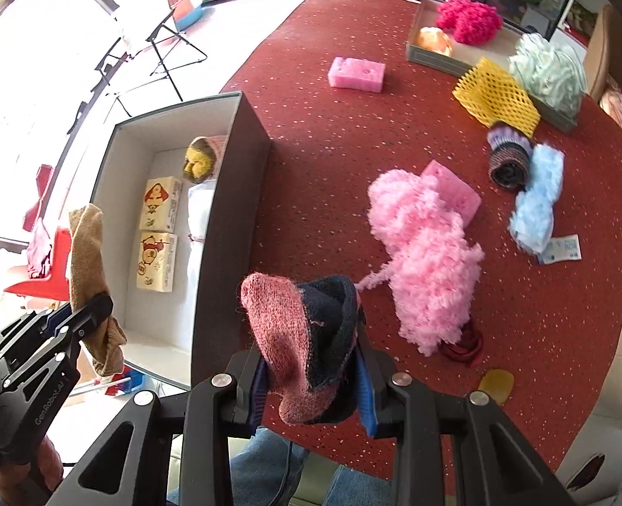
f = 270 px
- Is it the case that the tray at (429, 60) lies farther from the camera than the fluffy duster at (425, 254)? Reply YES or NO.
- YES
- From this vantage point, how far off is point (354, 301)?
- 10.2 cm
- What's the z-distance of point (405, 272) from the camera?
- 20.0 cm
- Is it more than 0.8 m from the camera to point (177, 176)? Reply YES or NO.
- NO
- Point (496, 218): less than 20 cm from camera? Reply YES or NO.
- NO
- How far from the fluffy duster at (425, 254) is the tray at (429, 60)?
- 30.0 cm
